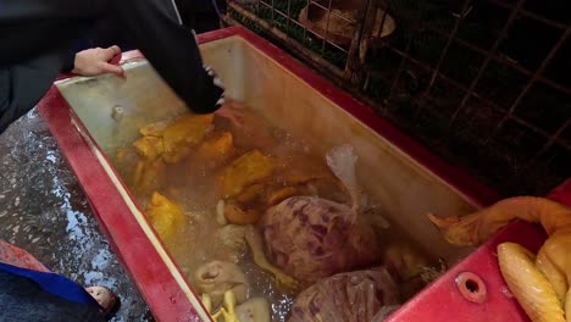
Q1. How far is the yellow chicken piece near (245, 172) from me, looking through this camera, in mm? Roughly is fine.
A1. 1096 millimetres.

